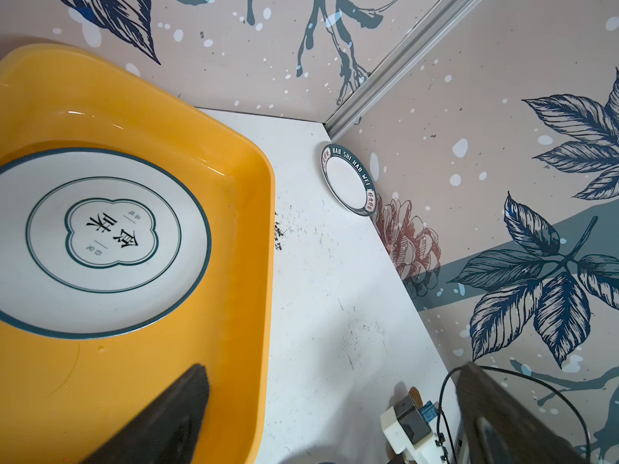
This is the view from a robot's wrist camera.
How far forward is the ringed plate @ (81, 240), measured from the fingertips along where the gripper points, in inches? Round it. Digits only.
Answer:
6
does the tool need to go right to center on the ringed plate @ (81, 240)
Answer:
no
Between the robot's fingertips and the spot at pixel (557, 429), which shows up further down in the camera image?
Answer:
the spot at pixel (557, 429)
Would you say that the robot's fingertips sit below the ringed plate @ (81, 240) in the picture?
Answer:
yes
